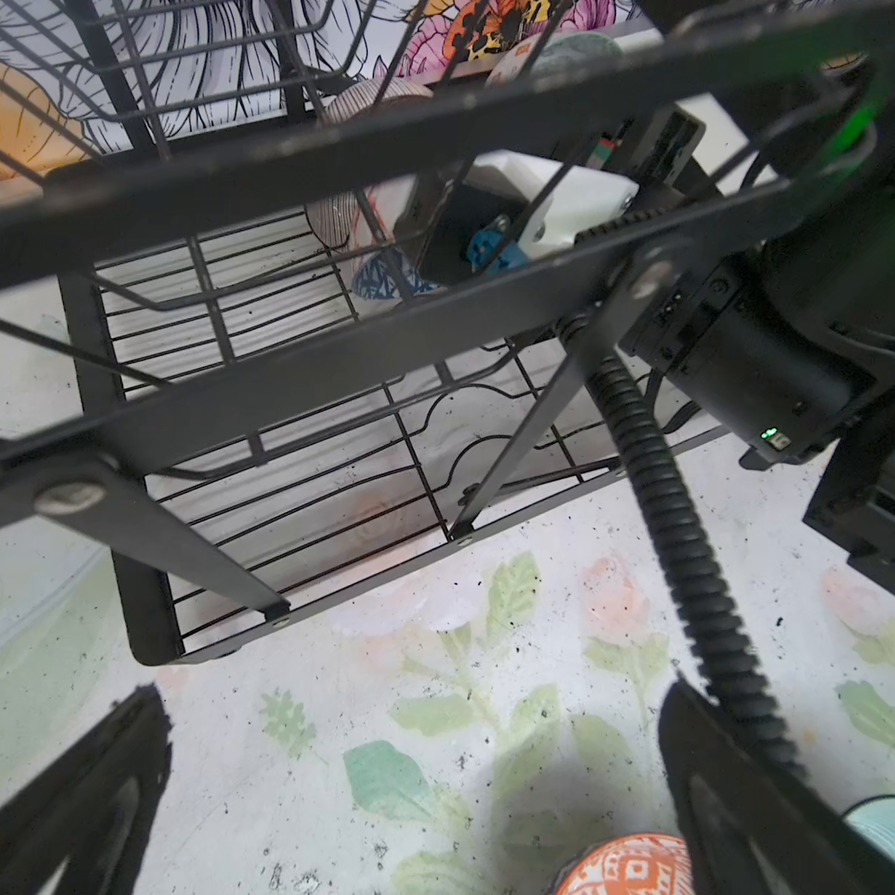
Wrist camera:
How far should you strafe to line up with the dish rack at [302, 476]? I'd say 2.7 in left.
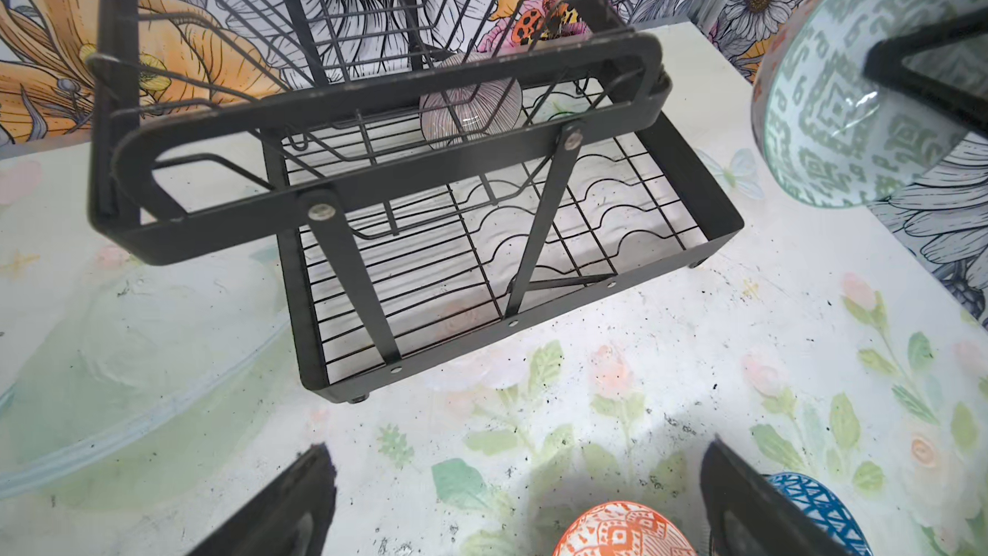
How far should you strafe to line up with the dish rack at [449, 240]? I'd say 2.7 in left.
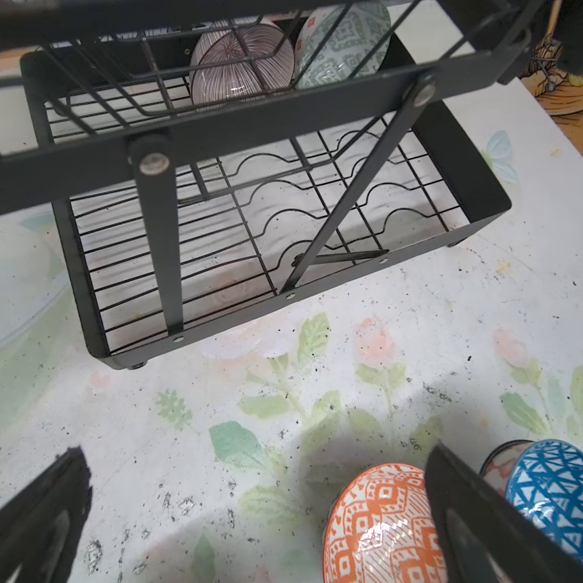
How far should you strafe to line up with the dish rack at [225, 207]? I'd say 1.2 in left.
